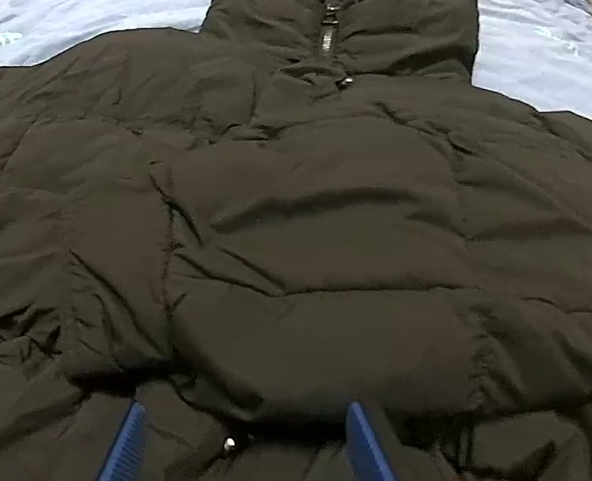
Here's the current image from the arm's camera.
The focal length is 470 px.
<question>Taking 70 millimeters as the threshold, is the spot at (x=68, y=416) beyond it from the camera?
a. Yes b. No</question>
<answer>a</answer>
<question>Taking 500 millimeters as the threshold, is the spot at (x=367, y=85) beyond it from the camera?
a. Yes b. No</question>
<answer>b</answer>
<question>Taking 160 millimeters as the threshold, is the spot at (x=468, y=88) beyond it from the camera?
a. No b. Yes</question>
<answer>b</answer>
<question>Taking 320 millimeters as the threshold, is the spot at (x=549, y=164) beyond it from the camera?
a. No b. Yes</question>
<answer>a</answer>
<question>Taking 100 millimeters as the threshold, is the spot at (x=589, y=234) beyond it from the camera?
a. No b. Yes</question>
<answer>b</answer>
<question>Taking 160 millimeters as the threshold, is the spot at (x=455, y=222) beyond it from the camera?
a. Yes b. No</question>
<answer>a</answer>
